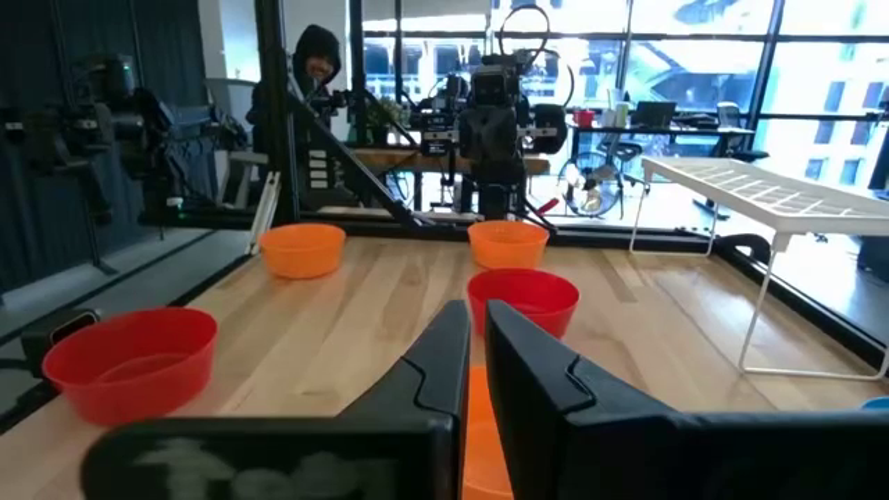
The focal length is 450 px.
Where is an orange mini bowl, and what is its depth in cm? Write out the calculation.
Location: (313, 254)
Opposite edges: (261, 251), (342, 251)
Apparent span = 342 − 261 = 81 px
Physical span ≈ 10.5 cm
Depth = focal length × physical span ÷ apparent span = 450 × 10.5 ÷ 81 = 58.3 cm
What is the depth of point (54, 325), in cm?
36.7
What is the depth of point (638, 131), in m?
3.45
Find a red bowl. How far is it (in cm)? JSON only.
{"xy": [106, 354], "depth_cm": 39.0}
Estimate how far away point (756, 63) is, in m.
3.51
